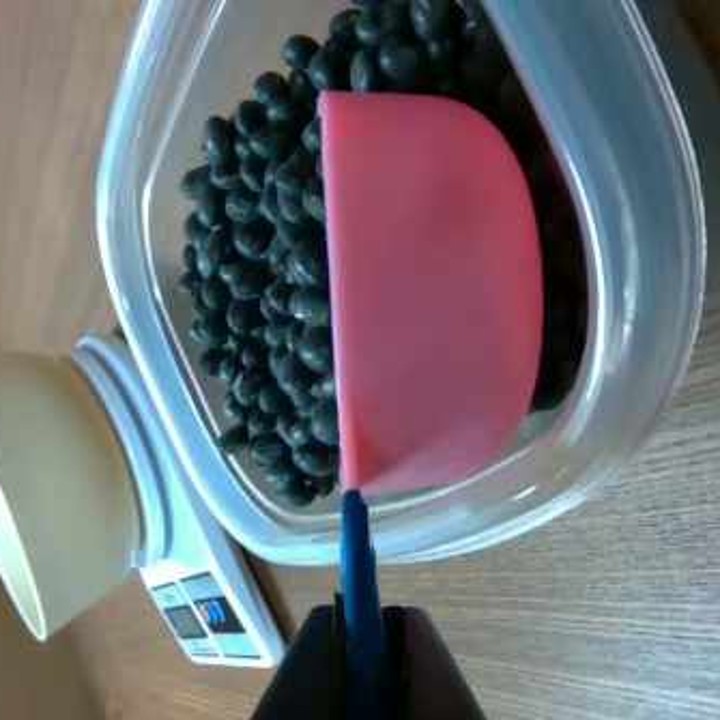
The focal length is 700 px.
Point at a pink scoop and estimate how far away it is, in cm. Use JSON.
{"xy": [435, 267], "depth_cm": 11.1}
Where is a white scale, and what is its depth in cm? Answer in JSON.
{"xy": [192, 566], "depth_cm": 39.7}
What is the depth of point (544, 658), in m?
0.22
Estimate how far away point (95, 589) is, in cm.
36.9
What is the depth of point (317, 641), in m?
0.08
